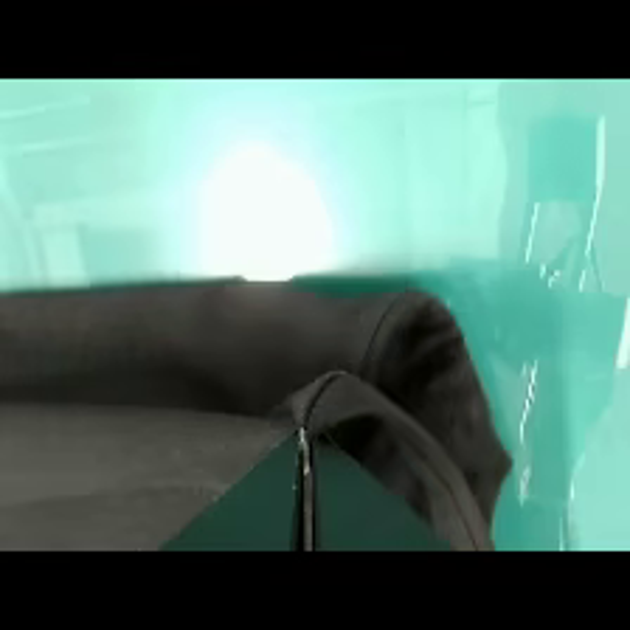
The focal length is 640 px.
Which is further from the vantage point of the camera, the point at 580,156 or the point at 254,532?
the point at 580,156

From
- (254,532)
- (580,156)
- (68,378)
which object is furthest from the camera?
(68,378)

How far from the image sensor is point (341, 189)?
0.235m

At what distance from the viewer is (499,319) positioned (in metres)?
0.229

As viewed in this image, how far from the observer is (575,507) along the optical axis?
0.238 m

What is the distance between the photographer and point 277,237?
0.811 feet

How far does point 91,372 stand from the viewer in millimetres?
282

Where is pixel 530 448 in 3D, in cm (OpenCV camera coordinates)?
(9.4, 3.6, 23.7)

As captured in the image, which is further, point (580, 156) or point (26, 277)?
point (26, 277)

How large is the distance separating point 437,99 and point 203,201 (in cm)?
9.3

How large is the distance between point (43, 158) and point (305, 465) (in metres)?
0.190

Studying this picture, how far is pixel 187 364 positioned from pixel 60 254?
0.244 ft

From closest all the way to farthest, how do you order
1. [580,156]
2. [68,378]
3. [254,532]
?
1. [254,532]
2. [580,156]
3. [68,378]

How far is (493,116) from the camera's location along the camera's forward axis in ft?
0.699

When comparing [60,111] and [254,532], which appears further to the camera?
[60,111]

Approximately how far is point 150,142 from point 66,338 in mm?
93

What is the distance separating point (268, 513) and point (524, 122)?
162 millimetres

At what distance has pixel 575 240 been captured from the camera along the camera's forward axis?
215mm

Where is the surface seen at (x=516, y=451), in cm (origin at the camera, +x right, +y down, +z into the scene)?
(9.0, 3.8, 23.9)

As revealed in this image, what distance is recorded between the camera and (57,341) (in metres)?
0.285

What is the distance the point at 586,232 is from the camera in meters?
0.213

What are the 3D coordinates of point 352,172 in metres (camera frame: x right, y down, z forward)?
(0.029, -0.064, 0.232)

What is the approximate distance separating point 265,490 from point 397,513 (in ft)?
0.087
